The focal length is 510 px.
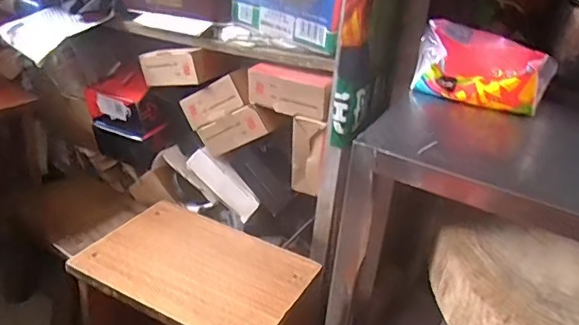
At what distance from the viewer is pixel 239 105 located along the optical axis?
30.01 inches

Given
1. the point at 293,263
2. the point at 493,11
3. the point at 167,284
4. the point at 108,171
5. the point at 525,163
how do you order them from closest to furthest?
the point at 525,163, the point at 167,284, the point at 293,263, the point at 493,11, the point at 108,171

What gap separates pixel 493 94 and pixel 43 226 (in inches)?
25.83

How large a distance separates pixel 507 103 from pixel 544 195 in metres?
0.126

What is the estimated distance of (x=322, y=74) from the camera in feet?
2.248

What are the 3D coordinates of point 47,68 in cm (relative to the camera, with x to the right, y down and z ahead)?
(-42.6, -16.7, 90.1)

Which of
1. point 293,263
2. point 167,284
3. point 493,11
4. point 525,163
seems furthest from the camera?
point 493,11

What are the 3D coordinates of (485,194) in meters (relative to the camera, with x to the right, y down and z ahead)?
(0.159, 0.026, 0.413)

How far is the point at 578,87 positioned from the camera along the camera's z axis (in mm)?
610

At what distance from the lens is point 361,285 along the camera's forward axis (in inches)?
28.96

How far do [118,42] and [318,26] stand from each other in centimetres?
43.4

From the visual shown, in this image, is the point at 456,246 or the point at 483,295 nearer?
the point at 483,295

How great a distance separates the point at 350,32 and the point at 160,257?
406mm

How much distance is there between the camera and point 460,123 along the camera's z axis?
571 millimetres

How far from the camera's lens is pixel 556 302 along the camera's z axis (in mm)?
608

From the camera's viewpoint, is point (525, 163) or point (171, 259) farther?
point (171, 259)

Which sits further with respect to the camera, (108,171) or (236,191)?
(108,171)

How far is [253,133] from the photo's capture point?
0.764 m

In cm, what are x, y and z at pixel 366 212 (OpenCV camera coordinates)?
(10.7, 7.0, 71.0)

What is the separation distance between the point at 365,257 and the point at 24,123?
25.31 inches

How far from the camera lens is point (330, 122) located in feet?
2.263

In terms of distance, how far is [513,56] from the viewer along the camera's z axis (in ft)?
1.838

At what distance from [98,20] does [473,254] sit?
0.686m
